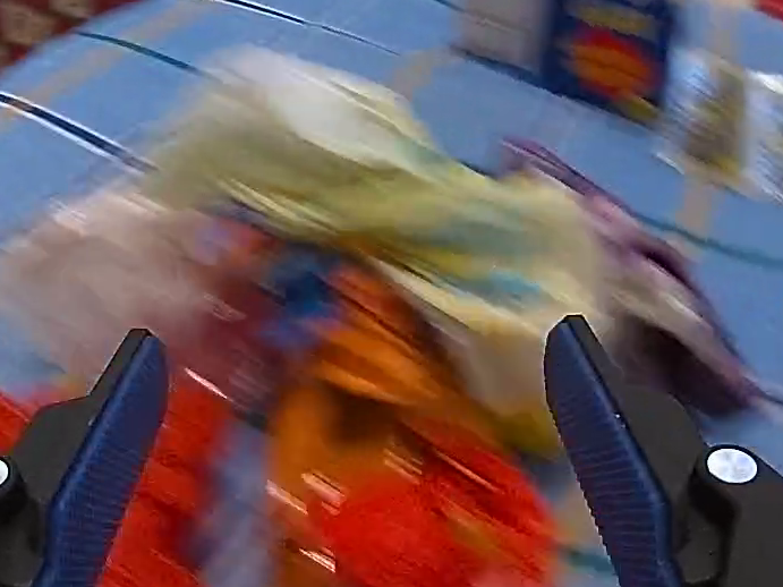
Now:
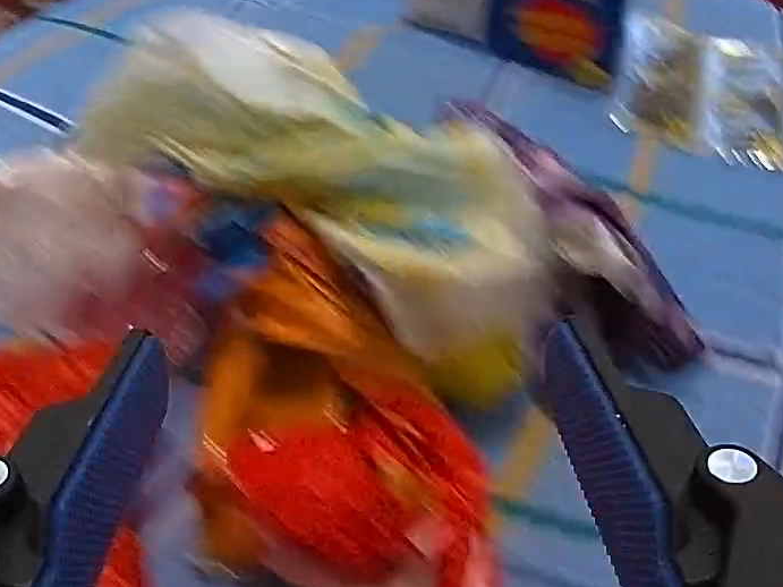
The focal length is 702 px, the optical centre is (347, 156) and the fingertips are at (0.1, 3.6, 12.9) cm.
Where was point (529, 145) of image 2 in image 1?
[591, 190]
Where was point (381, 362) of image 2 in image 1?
[451, 413]
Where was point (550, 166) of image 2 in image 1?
[612, 212]
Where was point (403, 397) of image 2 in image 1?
[473, 448]
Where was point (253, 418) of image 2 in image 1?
[319, 465]
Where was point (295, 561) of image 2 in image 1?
out of view
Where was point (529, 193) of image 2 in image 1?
[595, 242]
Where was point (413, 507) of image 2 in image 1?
[479, 555]
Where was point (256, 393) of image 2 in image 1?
[326, 443]
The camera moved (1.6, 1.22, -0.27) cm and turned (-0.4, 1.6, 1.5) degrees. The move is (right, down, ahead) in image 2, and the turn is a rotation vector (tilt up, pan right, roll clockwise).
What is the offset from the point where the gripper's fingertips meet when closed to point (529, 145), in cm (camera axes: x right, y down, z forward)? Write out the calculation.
Match in image 1: (591, 190)
Lens distortion: too large to triangulate
Depth by eye ≈ 24.9 cm
Right of the camera = (x - centre x) · depth / focal length = (529 - 347) · 24.9 / 702 = 6.5 cm
Down from the camera = (y - centre y) · depth / focal length = (145 - 156) · 24.9 / 702 = -0.4 cm
Offset = (right, down, depth) - fingertips = (6.5, -0.4, 24.9) - (0.1, 3.6, 12.9) = (6.4, -4.0, 12.0) cm
Would closing now pinch that exact spot? no
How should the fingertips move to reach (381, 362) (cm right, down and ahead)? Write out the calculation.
Match in image 1: (451, 413)
Lens distortion: too large to triangulate
Depth by eye ≈ 18.8 cm
Right of the camera ≈ 0.9 cm
Down from the camera ≈ 5.7 cm
Offset = (right, down, depth) - fingertips = (0.9, 5.7, 18.8) - (0.1, 3.6, 12.9) = (0.8, 2.1, 5.9) cm
Would closing now pinch that exact spot? no
